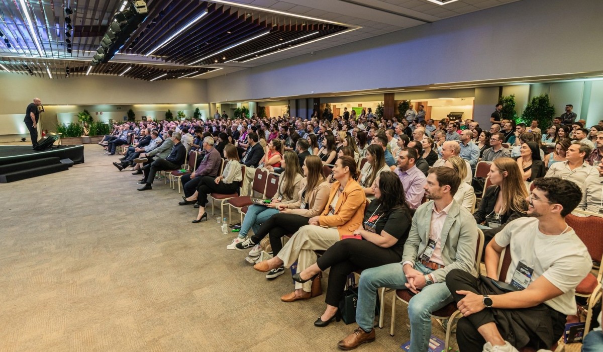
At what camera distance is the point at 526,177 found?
4066mm

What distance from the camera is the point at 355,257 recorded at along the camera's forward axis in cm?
245

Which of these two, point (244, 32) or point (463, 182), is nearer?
point (463, 182)

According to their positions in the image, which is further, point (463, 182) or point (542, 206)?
point (463, 182)

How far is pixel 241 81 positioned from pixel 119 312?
2001cm

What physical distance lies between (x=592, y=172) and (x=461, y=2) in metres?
6.53

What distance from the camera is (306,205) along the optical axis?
3.61 meters

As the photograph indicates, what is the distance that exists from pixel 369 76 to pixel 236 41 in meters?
5.25

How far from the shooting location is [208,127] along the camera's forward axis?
12.4 meters

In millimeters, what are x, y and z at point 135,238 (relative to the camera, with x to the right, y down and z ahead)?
(-2360, 889, 4520)

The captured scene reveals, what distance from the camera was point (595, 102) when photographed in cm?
1062

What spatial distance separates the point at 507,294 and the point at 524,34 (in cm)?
898

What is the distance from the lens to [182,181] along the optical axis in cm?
643

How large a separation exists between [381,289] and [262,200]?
1939 millimetres

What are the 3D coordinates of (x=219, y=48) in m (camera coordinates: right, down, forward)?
(-3.31, -5.18, 12.89)

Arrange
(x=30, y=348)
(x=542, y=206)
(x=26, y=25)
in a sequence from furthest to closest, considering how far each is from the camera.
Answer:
(x=26, y=25) → (x=30, y=348) → (x=542, y=206)

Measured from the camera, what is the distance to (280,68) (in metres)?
17.3

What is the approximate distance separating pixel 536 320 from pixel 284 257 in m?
1.89

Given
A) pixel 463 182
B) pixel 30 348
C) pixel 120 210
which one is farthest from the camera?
pixel 120 210

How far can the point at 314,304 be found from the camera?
9.51ft

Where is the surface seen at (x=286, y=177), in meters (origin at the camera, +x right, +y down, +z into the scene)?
(-0.19, 0.02, 3.99)

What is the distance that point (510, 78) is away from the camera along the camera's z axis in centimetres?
865

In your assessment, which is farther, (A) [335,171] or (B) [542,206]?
(A) [335,171]
